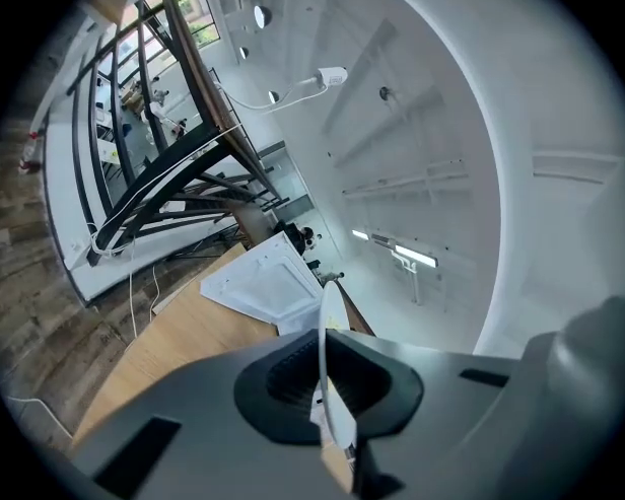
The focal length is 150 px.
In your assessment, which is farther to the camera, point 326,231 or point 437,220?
point 326,231

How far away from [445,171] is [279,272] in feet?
9.692

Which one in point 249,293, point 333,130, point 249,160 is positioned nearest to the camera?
point 249,293

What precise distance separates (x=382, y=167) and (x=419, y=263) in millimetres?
2527

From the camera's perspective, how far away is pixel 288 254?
13.39 inches

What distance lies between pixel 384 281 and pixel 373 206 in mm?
2487

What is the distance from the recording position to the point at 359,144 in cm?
363.2

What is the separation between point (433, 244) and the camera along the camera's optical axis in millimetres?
2825

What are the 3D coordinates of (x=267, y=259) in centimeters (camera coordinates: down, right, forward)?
(1.9, -9.7, 32.2)

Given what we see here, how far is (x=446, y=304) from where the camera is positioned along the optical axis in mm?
2726

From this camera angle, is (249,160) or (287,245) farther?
(249,160)

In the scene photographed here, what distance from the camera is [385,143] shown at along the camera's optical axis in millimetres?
2912

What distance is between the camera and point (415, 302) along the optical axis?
3369 millimetres

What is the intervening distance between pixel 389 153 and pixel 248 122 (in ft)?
17.783

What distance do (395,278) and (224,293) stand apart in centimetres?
515.1

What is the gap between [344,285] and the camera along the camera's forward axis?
5.545 m

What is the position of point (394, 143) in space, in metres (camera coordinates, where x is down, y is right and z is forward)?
(-2.303, 1.719, 2.668)

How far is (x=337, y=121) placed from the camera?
13.229 ft

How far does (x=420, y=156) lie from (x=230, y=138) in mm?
3201

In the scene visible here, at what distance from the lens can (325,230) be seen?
21.657 ft

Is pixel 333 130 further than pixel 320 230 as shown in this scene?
No

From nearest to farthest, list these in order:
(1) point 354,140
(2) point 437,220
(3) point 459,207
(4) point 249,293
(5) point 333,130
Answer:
1. (4) point 249,293
2. (3) point 459,207
3. (2) point 437,220
4. (1) point 354,140
5. (5) point 333,130

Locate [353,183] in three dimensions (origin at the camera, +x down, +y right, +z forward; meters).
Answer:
(-2.458, 1.482, 5.245)
